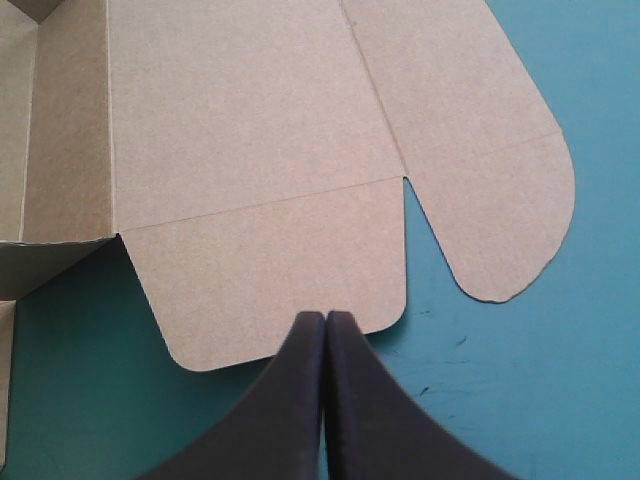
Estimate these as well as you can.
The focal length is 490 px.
Of point (x=637, y=209) and point (x=403, y=394), the one with the larger depth is point (x=637, y=209).
Taking point (x=368, y=445) as the reference, point (x=637, y=104) is farther away by 0.17m.
The straight-line distance between point (x=634, y=287) and point (x=368, y=445) is 0.18m.
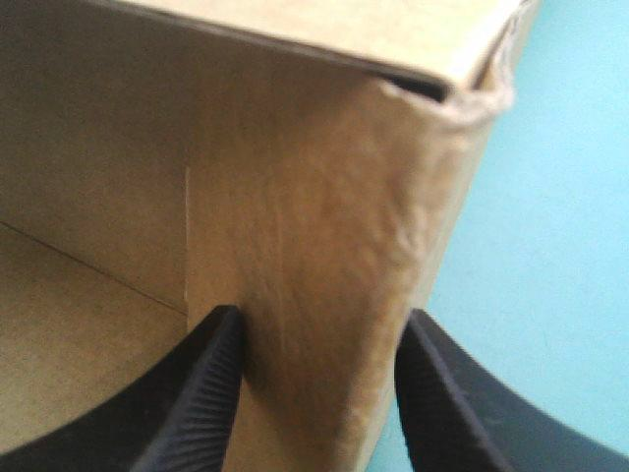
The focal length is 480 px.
Of point (x=332, y=298) and point (x=615, y=394), the one with the larger depth is point (x=615, y=394).
Taking point (x=223, y=434) as the reference, point (x=481, y=219) is farther away by 0.18m.
The straight-line distance between point (x=615, y=394) and point (x=223, y=434) is 0.20m.
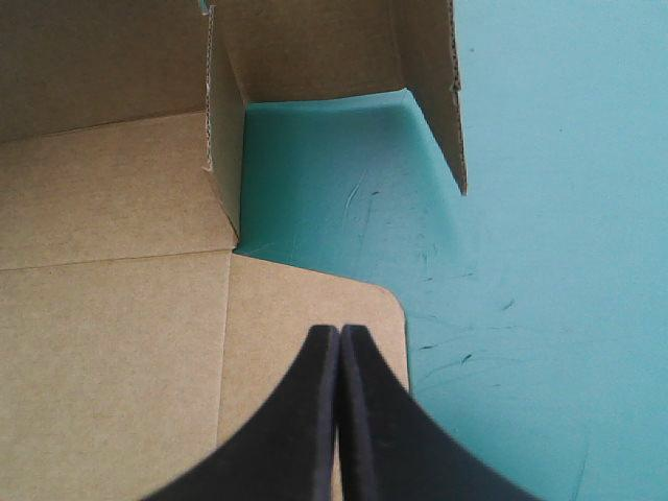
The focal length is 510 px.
Of point (x=576, y=479) and point (x=365, y=434), the one with the larger depth is point (x=576, y=479).
Taking point (x=349, y=395) as the reference, point (x=545, y=208) is farther away by 0.17m.
The straight-line distance between point (x=349, y=395) and point (x=545, y=208) is 0.21m.
